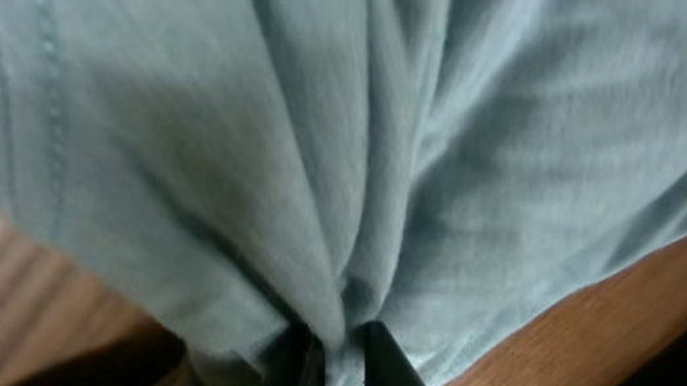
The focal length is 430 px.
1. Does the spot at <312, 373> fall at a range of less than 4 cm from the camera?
No
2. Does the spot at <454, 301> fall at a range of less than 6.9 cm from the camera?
No
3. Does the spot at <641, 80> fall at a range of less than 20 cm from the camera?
Yes
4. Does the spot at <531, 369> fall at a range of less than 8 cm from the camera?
No
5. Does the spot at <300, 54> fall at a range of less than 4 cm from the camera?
No
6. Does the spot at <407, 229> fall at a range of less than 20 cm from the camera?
Yes
